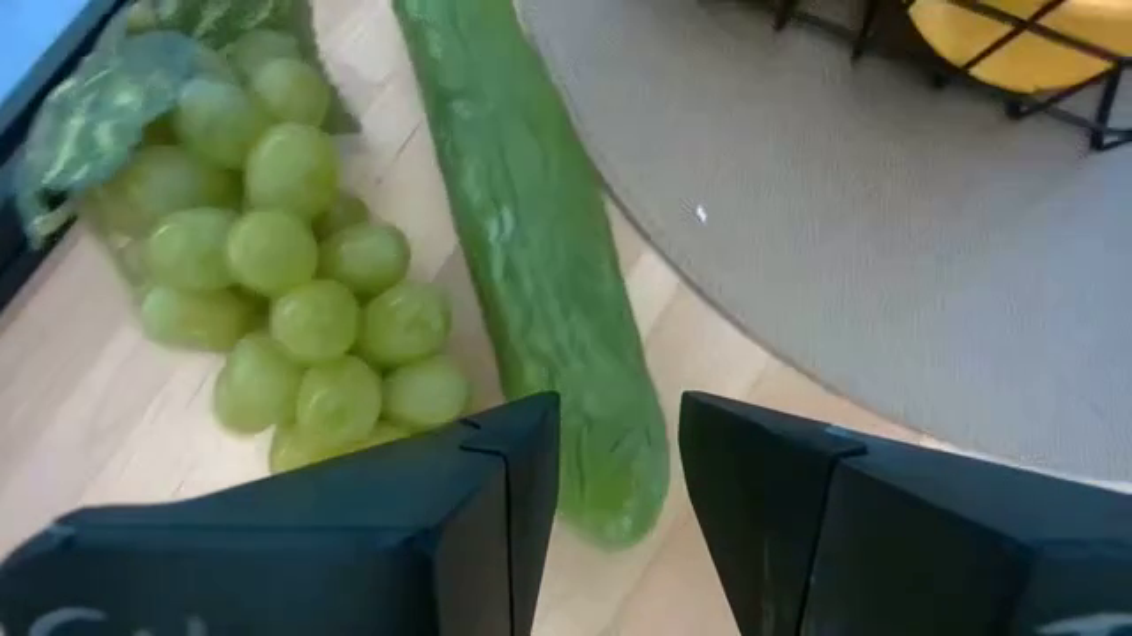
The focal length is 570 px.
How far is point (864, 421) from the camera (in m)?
0.162
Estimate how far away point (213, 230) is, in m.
0.120
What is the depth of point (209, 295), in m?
0.125
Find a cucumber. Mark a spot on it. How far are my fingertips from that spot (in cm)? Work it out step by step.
Where the fingertips would meet: pixel (624, 424), depth ≈ 11.0 cm
Cucumber: pixel (520, 175), depth ≈ 13.4 cm
Ahead = object depth - fingertip depth = 13.4 - 11.0 = 2.4 cm
Right of the fingertips ≈ -2.2 cm
Down from the fingertips ≈ -5.4 cm
Straight-line distance = √(ahead² + right² + down²) = √(2.4² + (-2.2)² + (-5.4)²) = 6.3 cm
